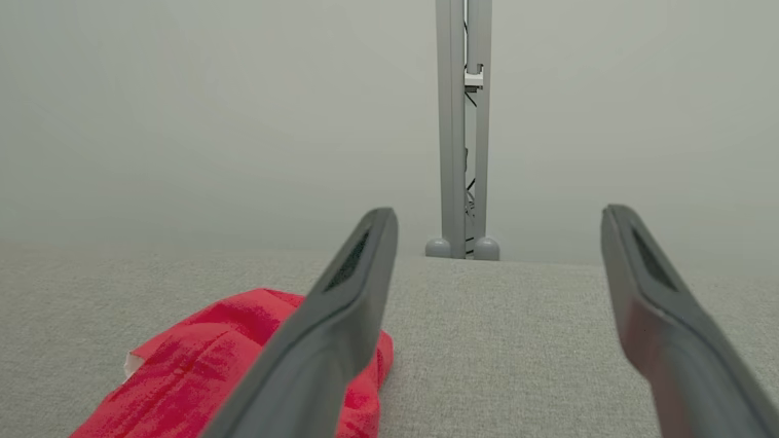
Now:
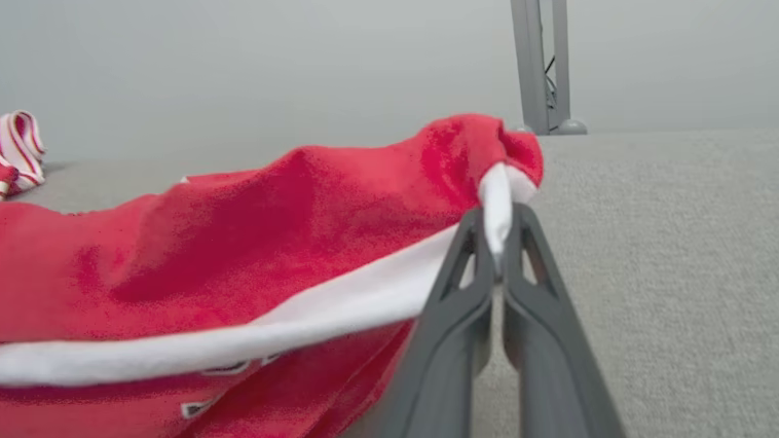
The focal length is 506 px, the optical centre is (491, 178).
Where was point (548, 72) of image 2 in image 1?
[469, 189]
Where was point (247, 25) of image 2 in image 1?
[185, 119]
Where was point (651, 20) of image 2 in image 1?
[560, 158]
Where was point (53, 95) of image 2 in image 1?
out of view
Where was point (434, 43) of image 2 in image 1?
[365, 156]
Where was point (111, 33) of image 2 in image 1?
[41, 109]
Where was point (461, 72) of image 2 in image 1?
[388, 185]
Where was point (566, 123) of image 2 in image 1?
[481, 240]
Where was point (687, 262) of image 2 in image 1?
[553, 393]
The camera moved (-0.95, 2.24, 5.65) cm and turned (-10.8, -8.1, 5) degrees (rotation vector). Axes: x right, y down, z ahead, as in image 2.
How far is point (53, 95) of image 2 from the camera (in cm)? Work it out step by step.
Match in image 1: out of view, so can't triangulate
Estimated depth: about 80.9 cm
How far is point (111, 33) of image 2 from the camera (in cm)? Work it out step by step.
Match in image 1: (41, 109)
Lens distortion: too large to triangulate
Estimated depth: about 73.6 cm
